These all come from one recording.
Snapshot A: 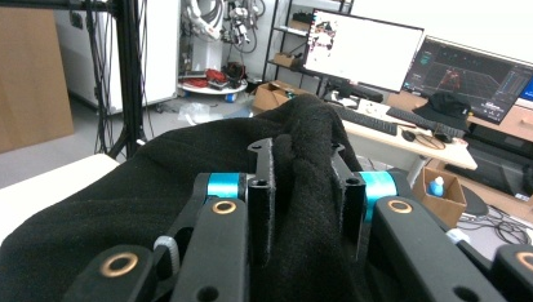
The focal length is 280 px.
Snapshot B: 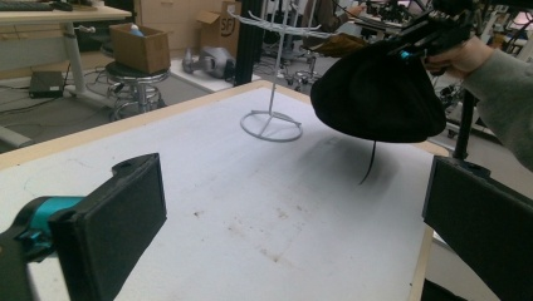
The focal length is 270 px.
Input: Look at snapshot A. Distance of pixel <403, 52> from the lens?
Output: Somewhere near 1.6 meters.
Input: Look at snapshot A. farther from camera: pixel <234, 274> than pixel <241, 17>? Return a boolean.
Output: False
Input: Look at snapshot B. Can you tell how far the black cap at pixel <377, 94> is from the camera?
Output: 0.4 meters, roughly.
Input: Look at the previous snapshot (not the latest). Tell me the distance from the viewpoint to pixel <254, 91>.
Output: The depth is 3.6 meters.
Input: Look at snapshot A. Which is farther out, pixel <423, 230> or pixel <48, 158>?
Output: Pixel <48, 158> is deeper.
